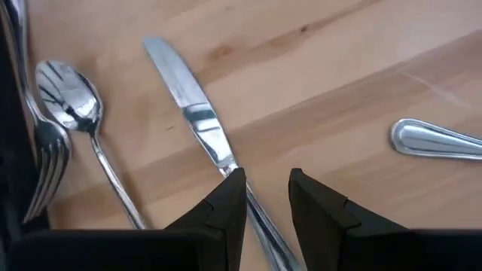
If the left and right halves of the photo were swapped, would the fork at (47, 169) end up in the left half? no
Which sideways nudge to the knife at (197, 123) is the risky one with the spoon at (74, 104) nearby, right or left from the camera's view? left
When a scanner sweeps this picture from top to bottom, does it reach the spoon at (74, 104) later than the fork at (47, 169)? no
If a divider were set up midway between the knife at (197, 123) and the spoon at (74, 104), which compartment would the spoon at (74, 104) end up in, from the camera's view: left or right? left
